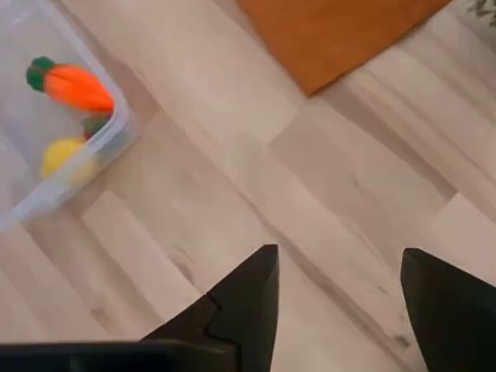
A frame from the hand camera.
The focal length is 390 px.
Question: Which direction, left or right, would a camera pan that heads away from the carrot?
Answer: Right.

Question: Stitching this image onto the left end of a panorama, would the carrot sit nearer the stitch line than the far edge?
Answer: No.

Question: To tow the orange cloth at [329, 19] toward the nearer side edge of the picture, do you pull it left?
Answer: No.

